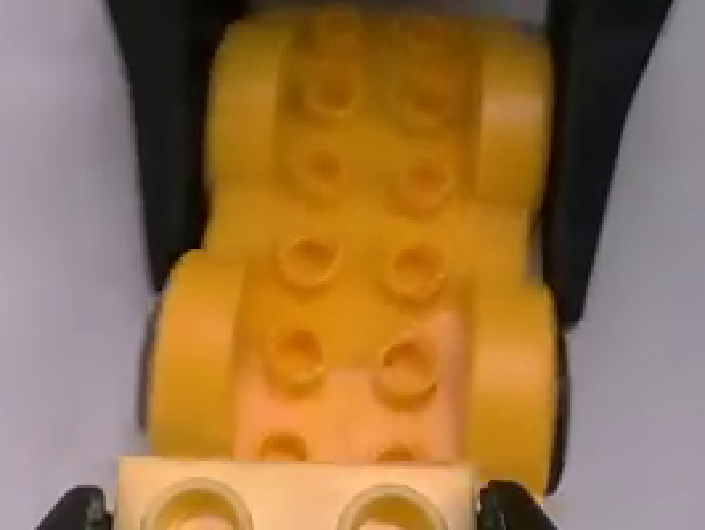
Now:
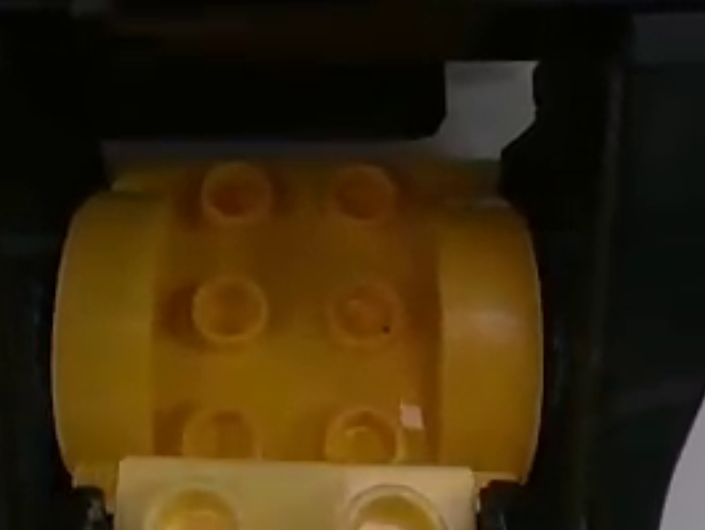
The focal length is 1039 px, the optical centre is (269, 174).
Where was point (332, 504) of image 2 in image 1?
moved
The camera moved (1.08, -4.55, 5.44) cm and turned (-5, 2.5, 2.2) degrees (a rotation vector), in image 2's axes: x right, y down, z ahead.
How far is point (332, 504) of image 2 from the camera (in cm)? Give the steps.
Same point in image 1: it moved, so can't triangulate
Depth ≈ 8.8 cm
